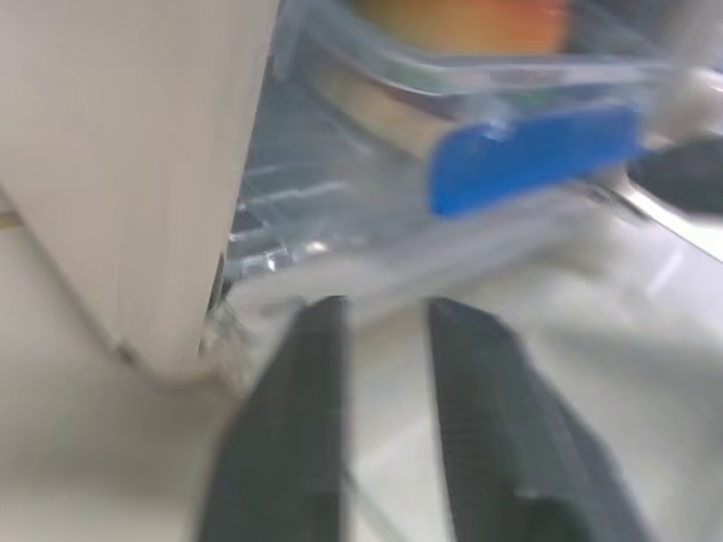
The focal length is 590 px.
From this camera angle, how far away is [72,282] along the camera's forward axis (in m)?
0.181

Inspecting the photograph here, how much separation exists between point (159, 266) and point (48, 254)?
8.0 centimetres

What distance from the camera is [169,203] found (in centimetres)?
12.0

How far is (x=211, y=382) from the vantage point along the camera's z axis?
0.159 metres

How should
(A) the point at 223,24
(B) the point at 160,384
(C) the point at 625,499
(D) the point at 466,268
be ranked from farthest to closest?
(D) the point at 466,268, (B) the point at 160,384, (A) the point at 223,24, (C) the point at 625,499

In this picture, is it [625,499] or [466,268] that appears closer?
[625,499]

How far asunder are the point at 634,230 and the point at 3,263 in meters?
0.298

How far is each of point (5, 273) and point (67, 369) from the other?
45 millimetres

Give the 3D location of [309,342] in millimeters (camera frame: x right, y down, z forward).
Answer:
(-7, 10, 79)

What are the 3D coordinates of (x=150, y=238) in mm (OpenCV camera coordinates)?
(-47, -7, 130)

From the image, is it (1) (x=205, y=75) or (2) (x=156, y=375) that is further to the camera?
(2) (x=156, y=375)

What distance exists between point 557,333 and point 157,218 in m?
0.162

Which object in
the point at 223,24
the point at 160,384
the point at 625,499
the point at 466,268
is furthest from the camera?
the point at 466,268

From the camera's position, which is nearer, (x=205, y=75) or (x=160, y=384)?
(x=205, y=75)

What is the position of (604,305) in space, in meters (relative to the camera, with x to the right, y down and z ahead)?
(0.105, 0.015, 0.256)

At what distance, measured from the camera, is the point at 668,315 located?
26.4 cm

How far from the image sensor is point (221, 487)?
0.063 m

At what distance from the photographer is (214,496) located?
6.3 centimetres

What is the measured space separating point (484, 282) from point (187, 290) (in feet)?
0.429

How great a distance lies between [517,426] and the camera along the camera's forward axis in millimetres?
66

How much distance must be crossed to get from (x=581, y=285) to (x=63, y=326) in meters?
0.207

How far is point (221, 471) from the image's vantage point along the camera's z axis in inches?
2.55

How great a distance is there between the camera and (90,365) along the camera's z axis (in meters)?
0.155
